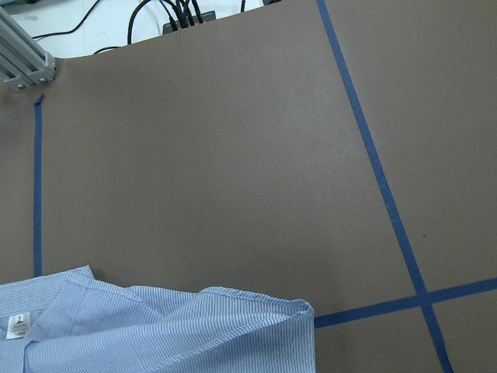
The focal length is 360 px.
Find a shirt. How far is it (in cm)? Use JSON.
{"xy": [92, 325], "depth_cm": 37.4}
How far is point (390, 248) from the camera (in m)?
0.358
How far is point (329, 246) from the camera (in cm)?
36.8
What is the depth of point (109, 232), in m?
0.411
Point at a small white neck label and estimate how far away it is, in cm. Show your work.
Pixel: (19, 322)
Opposite edges: (18, 315), (18, 337)
Apparent size = 337 − 315 = 22 px
Physical size ≈ 2.3 cm
Distance = focal length × physical size / apparent size = 360 × 2.3 / 22 = 37.6 cm
